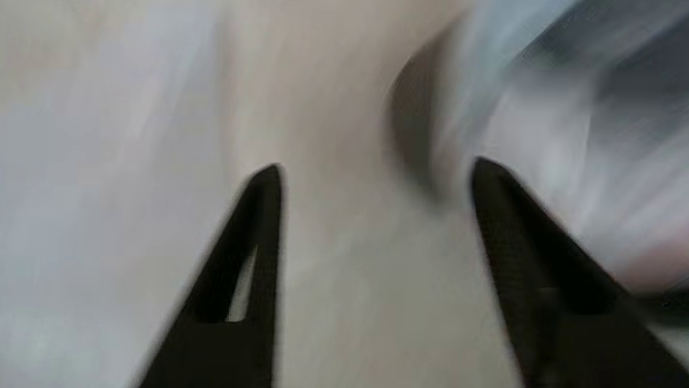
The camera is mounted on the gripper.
pixel x=105, y=319 distance to camera (centimeters) ... 38
camera-nearest of pixel x=195, y=129 and pixel x=375, y=295 ... pixel x=195, y=129
viewer distance to pixel x=438, y=238 (centimeters) ... 55
pixel x=123, y=318 observed depth (centimeters) ... 38
depth to pixel x=335, y=271 (centimeters) ... 53
depth to pixel x=462, y=241 (centimeters) ... 55
